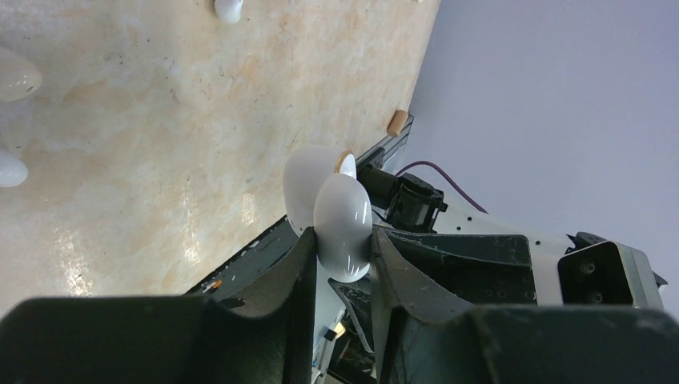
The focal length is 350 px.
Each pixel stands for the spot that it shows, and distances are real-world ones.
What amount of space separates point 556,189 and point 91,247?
2.713 feet

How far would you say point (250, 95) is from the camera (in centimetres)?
26.4

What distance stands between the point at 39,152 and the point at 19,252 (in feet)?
0.161

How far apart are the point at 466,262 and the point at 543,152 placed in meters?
0.645

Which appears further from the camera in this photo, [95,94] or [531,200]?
[531,200]

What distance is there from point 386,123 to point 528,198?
0.397 m

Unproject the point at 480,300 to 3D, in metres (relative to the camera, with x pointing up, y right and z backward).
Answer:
(-0.067, 0.084, -0.213)

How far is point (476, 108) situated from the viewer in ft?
2.500

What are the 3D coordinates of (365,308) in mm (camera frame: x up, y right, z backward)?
(-65, 11, -193)

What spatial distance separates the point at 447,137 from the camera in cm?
81.8

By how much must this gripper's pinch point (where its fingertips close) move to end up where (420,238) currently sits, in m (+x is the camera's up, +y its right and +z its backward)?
(-0.009, 0.045, -0.057)

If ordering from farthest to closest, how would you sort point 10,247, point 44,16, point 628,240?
1. point 628,240
2. point 10,247
3. point 44,16

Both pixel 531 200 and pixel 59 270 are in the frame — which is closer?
pixel 59 270

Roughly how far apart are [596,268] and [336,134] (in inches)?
12.67

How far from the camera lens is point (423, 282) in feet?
0.291

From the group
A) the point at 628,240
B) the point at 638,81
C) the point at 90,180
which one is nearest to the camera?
the point at 90,180

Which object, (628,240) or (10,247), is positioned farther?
(628,240)

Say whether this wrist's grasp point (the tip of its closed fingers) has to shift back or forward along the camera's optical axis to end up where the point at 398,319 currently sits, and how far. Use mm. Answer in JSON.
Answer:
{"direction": "back", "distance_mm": 76}

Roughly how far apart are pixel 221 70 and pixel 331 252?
160 mm

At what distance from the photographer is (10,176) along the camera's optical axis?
0.438 feet

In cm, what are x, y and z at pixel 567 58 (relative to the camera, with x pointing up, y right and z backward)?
(25.4, 42.1, -64.9)

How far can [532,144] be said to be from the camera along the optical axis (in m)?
0.739

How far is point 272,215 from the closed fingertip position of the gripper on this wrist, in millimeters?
241

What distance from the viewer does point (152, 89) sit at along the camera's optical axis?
0.613 feet

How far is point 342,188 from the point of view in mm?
129

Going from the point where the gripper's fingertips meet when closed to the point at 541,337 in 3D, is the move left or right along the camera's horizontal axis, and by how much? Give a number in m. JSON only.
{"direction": "right", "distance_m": 0.018}

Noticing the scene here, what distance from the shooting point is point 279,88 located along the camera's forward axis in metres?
0.294
